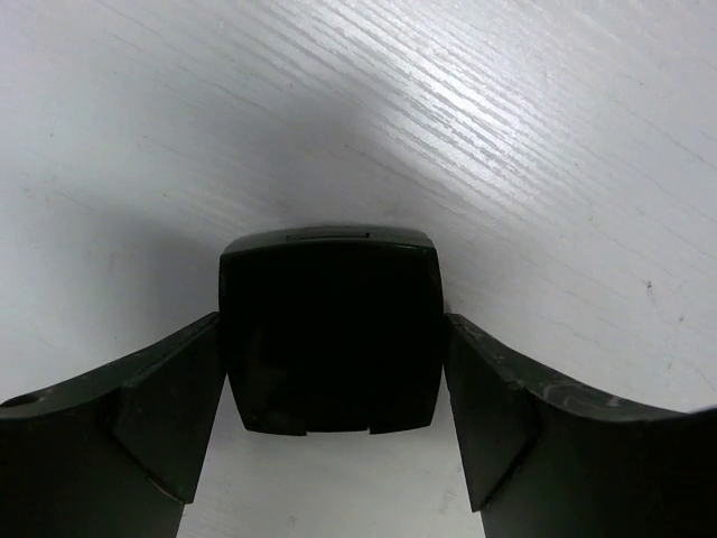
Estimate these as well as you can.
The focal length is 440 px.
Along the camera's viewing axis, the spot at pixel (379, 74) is 12.5 cm out.
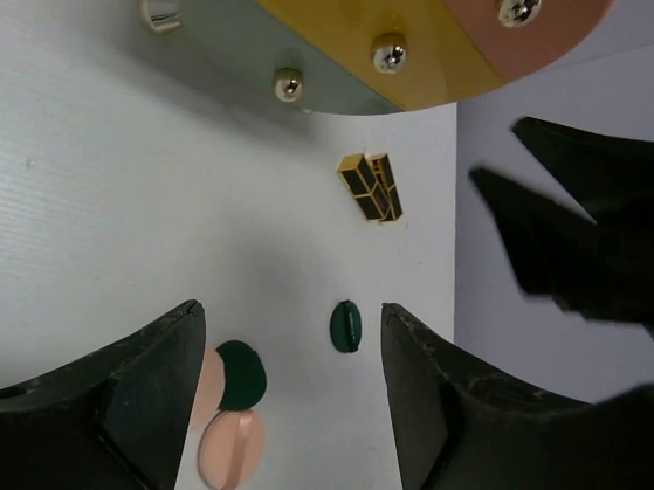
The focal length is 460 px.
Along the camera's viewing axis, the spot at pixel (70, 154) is 25.4 cm out.
